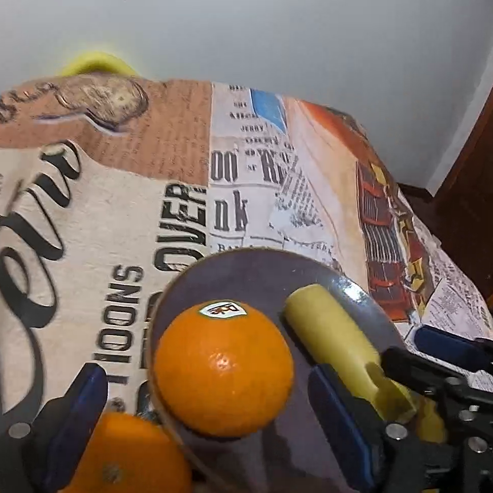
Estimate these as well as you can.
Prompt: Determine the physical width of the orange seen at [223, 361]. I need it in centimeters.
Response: 6.4 cm

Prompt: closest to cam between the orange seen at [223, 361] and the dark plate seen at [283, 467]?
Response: the orange

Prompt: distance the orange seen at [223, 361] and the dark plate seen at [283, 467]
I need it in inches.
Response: 3.1 in

